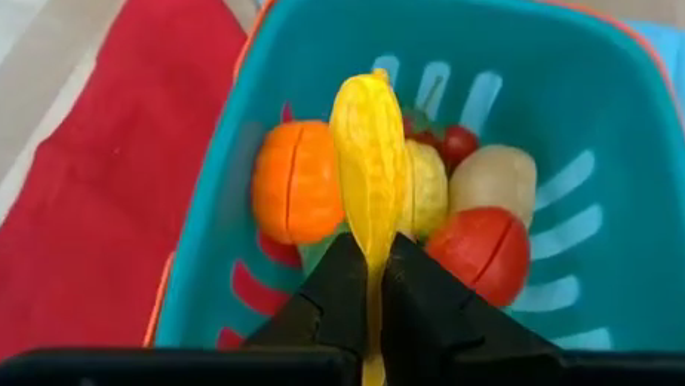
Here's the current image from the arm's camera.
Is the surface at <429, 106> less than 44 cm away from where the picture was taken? yes
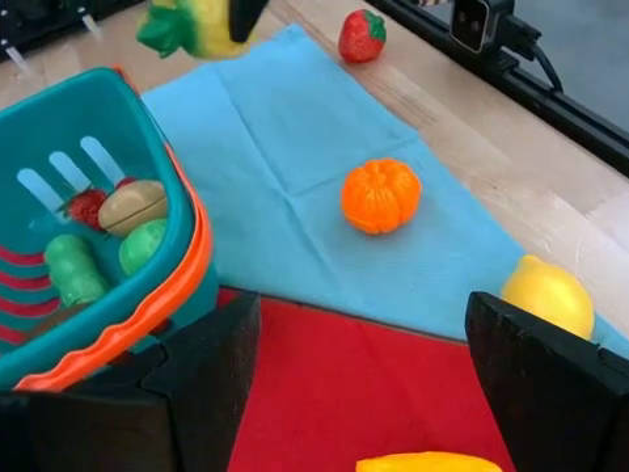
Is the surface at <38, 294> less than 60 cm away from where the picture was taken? yes
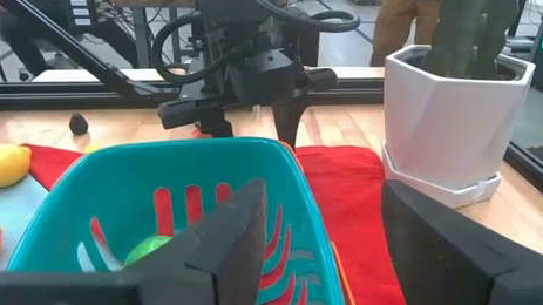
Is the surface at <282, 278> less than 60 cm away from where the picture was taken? yes
